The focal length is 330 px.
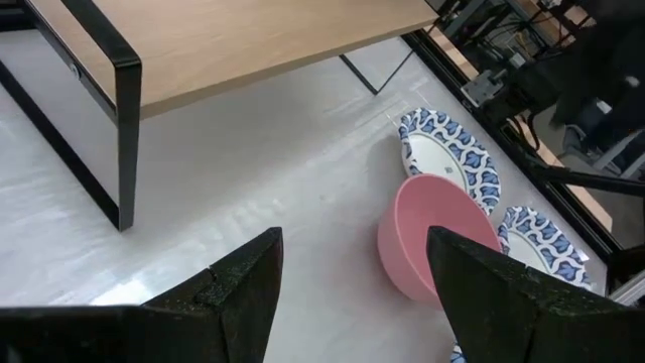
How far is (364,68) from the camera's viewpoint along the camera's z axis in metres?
0.571

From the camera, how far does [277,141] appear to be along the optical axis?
0.395 meters

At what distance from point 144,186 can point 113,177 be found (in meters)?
0.025

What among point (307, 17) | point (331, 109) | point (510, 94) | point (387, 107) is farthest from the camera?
point (510, 94)

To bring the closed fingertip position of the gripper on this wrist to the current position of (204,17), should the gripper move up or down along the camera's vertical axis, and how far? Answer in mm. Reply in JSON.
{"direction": "up", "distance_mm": 131}

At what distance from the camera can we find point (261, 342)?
0.082 m

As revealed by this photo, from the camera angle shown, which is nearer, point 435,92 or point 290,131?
point 290,131

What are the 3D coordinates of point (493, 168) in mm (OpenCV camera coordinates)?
(267, -26, 517)

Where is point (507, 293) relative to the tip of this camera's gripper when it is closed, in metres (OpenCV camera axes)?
(0.027, 0.003, -0.044)

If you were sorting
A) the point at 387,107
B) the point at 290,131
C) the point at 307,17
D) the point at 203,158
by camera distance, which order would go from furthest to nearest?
the point at 387,107 → the point at 290,131 → the point at 203,158 → the point at 307,17

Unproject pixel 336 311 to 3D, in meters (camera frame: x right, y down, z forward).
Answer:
(0.011, 0.125, 0.323)

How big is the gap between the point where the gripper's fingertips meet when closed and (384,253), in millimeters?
238

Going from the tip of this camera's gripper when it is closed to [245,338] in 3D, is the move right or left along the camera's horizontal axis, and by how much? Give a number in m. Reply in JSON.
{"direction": "left", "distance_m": 0.028}

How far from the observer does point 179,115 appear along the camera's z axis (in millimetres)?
347

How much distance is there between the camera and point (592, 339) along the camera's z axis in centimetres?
4.7

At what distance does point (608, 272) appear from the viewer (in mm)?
614

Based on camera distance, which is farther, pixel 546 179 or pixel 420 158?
pixel 546 179

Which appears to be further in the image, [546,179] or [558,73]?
[546,179]

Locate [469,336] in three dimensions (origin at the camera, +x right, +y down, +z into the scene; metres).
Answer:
(0.036, 0.038, 0.081)

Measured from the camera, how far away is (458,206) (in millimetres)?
395

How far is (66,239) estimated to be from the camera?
245 millimetres

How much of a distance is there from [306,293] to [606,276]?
24.47 inches

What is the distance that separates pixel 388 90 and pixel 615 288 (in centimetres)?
55.3

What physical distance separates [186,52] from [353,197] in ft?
0.860

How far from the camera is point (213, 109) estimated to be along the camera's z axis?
372mm

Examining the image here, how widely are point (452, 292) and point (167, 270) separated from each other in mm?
248

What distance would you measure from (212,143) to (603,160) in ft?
8.536
